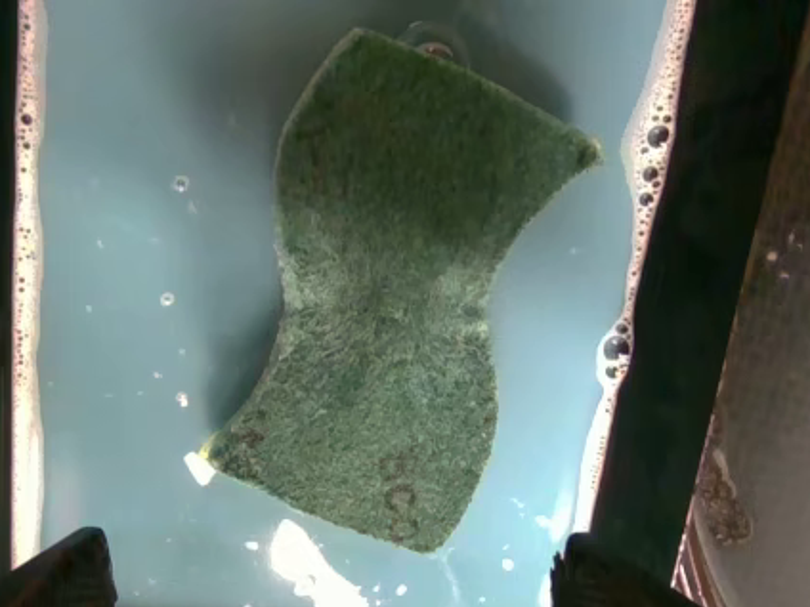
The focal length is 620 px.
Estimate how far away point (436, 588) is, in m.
0.193
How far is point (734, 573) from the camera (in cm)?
20.0
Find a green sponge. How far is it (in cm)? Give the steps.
Position in the image: (421, 161)
Edge pixels: (305, 510), (467, 73)
Size in the image = sqrt((467 - 305)^2 + (510 - 73)^2) = 466 px
Actual size: about 11.0 cm
Depth = focal length * actual size / size in the image = 620 * 11.0 / 466 = 14.6 cm
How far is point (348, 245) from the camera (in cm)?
14.9
